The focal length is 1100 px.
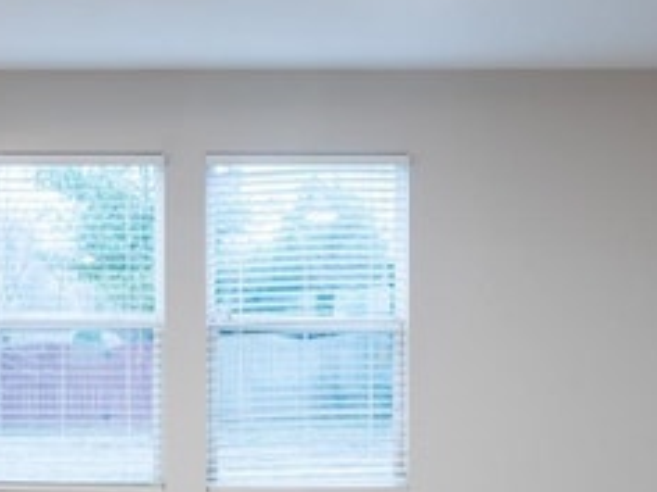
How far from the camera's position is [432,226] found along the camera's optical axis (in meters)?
5.27

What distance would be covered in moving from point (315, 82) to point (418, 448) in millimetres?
1787

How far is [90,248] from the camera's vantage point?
5.11m

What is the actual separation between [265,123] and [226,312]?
91 centimetres

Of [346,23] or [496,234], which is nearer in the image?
[346,23]

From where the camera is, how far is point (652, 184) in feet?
17.7

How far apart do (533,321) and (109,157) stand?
2.13 m

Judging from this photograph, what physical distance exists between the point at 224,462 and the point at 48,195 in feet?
4.95

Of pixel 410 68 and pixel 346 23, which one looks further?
pixel 410 68

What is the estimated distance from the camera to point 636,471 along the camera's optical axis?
17.3 ft

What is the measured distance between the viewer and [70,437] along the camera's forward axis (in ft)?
16.4

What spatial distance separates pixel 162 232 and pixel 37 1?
142cm

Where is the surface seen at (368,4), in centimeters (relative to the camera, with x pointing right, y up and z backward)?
(14, 89, -423)

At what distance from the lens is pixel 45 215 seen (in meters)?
5.09

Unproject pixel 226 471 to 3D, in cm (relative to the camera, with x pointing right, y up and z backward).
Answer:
(-48, -106, -506)

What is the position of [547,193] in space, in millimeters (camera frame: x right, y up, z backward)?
(1002, 235, -5351)

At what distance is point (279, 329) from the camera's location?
5.17 m

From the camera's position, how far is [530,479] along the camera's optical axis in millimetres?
5217

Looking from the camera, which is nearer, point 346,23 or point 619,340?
point 346,23

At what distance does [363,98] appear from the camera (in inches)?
208

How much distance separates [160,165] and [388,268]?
3.88 feet
